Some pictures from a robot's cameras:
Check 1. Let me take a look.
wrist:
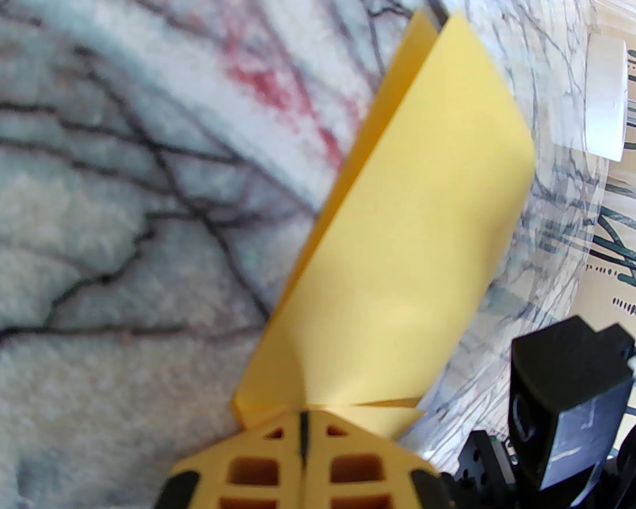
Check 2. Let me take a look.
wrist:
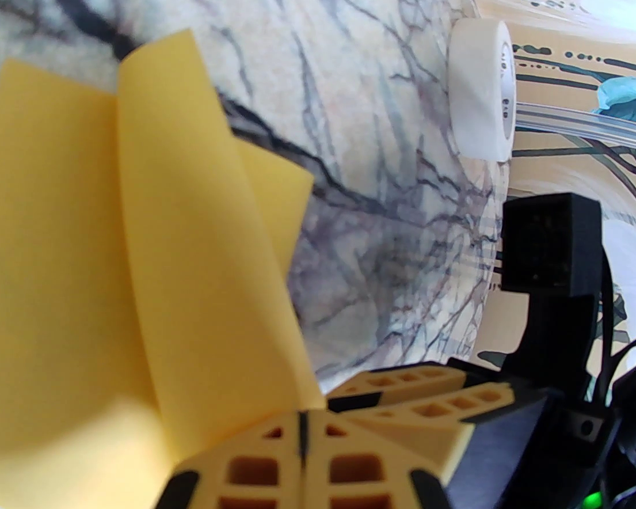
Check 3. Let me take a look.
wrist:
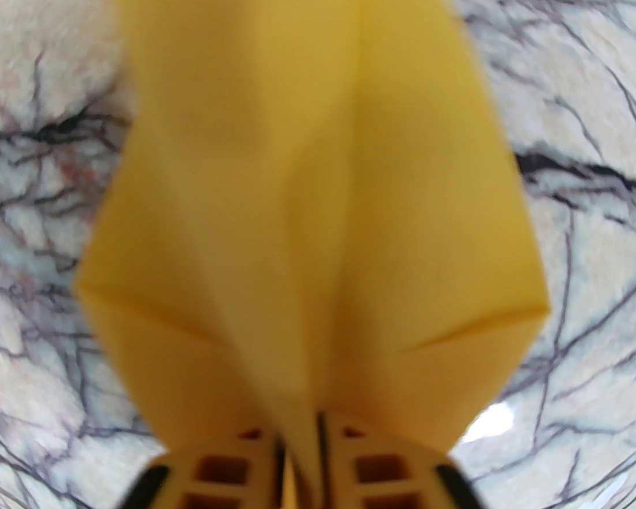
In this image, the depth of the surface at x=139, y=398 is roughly 9.3 cm.
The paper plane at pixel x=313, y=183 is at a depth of 8.4 cm.
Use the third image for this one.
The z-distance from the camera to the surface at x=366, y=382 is 9.3 cm.
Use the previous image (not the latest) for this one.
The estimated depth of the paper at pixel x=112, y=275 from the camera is 7.8 cm.
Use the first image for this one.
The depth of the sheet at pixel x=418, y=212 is 9.6 cm.
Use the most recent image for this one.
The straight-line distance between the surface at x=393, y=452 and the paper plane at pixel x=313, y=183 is 6.0 cm.
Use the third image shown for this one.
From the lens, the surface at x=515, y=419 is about 9.6 cm away.
